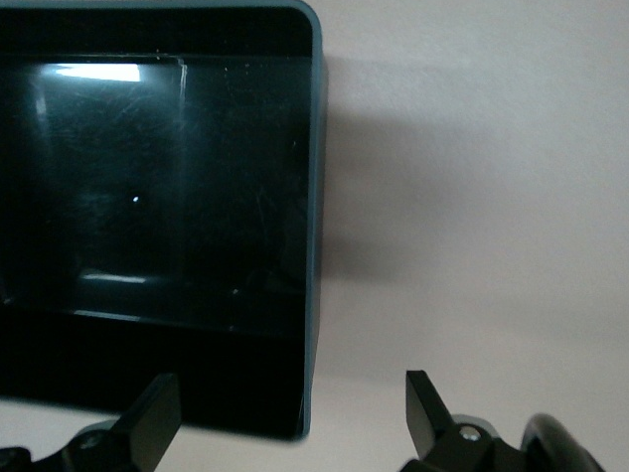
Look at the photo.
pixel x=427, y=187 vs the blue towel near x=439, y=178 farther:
No blue towel visible.
